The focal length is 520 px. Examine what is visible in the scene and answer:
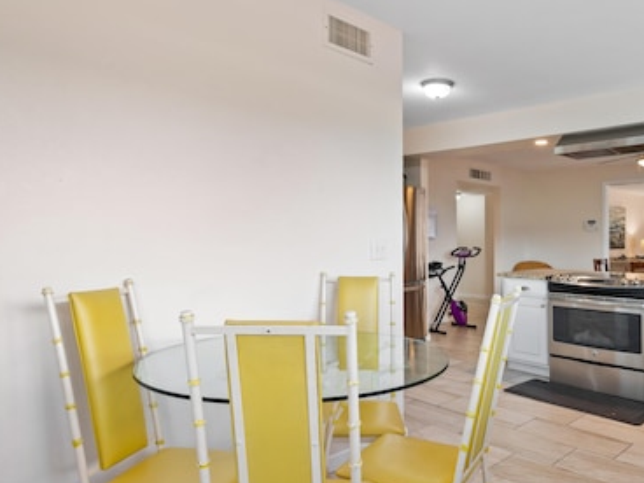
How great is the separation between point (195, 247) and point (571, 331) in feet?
10.5

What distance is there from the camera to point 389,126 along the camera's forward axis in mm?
3131

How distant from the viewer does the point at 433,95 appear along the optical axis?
4014 millimetres

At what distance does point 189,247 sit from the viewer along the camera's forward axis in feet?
7.68

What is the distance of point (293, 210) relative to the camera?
2689 millimetres

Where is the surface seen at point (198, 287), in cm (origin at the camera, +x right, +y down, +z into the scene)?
(-52, 21, 236)

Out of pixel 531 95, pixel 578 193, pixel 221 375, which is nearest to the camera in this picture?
pixel 221 375

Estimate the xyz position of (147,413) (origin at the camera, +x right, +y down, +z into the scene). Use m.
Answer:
(-0.70, 0.71, 2.22)

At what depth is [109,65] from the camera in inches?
84.4

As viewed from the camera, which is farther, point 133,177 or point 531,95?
point 531,95

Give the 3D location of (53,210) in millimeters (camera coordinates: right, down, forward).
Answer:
(-940, -105, 2009)

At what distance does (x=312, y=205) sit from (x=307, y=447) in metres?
1.65

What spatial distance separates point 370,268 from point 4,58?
190 centimetres

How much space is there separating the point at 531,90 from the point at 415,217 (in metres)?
1.94

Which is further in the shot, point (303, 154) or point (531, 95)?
point (531, 95)

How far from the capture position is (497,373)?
1725mm

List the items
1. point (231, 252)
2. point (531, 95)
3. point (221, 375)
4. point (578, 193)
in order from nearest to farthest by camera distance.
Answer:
point (221, 375) → point (231, 252) → point (531, 95) → point (578, 193)

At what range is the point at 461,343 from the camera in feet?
20.1

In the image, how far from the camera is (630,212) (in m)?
11.2

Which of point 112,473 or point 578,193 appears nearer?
point 112,473

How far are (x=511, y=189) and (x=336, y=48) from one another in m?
6.71

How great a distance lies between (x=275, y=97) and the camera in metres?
2.62

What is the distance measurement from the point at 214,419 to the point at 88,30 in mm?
1682
